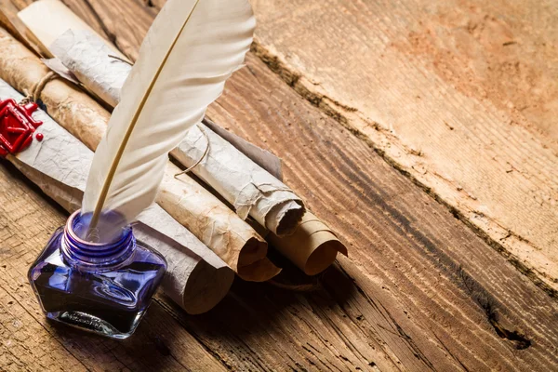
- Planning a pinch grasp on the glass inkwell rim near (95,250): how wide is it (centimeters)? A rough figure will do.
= 3
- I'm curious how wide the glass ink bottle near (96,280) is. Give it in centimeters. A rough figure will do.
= 6
